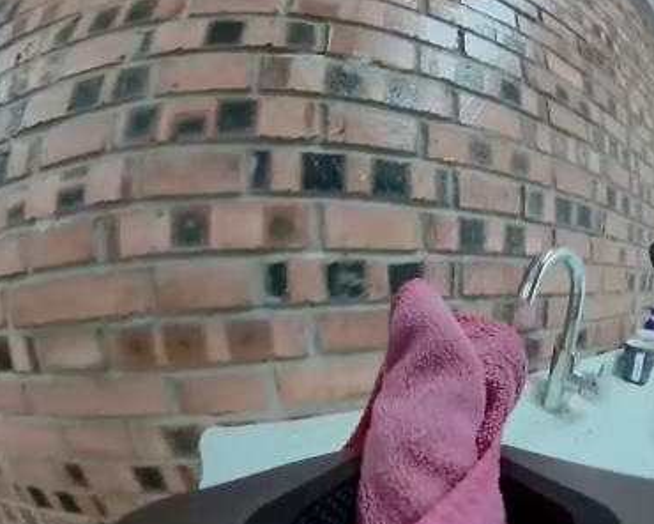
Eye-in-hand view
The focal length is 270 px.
distance the point at <651, 344> and the faucet at pixel <557, 377>
[millimeters]
Answer: 312 mm
the cloth at pixel <432, 446> further from lens than the point at <395, 98>
True or false?
Answer: False
What margin of depth does the point at <638, 138> have over the point at <359, 323>, in millimeters?
Answer: 59 mm
For the log: distance between the cloth at pixel <432, 446> and the point at <638, 138>, in millimeters?
Answer: 888 mm
How far is the faucet at pixel <557, 377> from me, looking through this camera, in millimeters?
Answer: 270 mm
Depth estimate for the point at <651, 344>, please. [millimeters]
Answer: 264 mm
